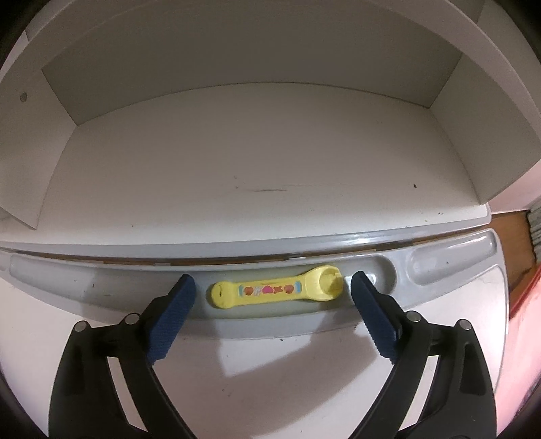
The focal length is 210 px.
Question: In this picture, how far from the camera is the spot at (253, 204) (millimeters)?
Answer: 160mm

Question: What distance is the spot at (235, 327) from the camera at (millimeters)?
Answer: 128mm

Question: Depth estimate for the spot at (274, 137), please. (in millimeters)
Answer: 187mm

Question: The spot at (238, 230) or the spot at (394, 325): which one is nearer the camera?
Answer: The spot at (394, 325)

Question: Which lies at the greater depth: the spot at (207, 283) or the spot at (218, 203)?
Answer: The spot at (218, 203)

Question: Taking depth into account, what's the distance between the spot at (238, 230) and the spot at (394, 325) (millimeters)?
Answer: 119mm

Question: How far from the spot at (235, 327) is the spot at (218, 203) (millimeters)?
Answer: 94mm

